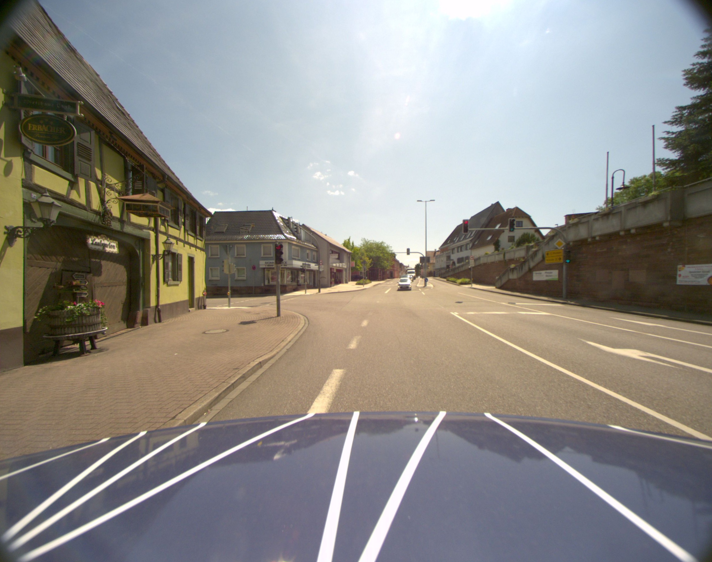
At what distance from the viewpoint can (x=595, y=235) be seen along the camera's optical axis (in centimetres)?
1512

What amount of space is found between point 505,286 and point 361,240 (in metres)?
41.8

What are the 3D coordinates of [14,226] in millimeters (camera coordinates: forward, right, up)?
(4894, -6497, 1035)

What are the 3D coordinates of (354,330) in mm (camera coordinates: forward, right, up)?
(8864, -33, -1731)

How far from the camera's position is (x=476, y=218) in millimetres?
64130

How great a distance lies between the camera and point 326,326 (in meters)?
9.93

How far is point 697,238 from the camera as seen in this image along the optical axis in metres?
10.6

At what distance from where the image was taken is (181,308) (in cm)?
1289

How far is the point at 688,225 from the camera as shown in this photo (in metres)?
10.9

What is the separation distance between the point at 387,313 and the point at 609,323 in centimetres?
874

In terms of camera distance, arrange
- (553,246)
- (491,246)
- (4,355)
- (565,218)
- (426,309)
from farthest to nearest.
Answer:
(491,246)
(565,218)
(553,246)
(426,309)
(4,355)

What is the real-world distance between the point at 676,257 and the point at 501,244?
37.8 m

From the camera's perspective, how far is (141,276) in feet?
31.7

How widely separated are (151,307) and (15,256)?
5.54m

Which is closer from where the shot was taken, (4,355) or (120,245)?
(4,355)

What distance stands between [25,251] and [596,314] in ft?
66.6

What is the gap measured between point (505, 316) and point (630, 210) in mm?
9222

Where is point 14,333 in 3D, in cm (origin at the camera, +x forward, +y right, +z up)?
(489, -653, -101)

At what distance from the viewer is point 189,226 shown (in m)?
14.7

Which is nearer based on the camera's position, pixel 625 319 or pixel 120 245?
pixel 120 245

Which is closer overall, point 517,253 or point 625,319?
point 625,319

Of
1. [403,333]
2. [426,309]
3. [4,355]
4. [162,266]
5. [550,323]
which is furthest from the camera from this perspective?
[426,309]

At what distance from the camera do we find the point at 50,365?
559 centimetres
